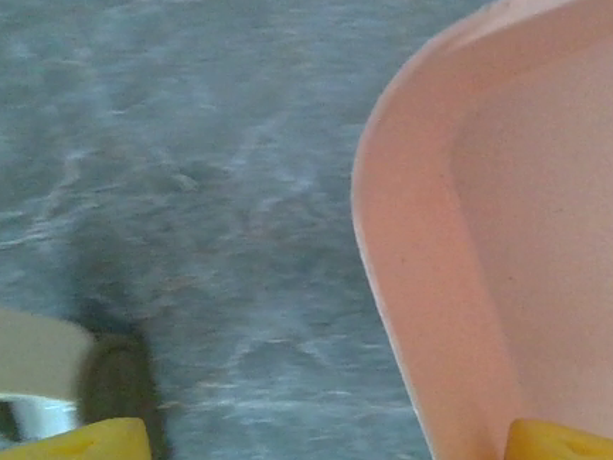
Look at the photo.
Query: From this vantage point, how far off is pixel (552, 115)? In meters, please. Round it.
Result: 0.10 meters
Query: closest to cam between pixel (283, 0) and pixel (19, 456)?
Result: Pixel (19, 456)
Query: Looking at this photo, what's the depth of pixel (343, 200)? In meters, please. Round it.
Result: 0.12 meters
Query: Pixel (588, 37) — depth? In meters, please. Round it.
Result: 0.09 meters
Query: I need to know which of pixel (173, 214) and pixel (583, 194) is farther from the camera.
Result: Pixel (173, 214)
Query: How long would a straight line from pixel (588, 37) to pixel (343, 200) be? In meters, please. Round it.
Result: 0.05 meters
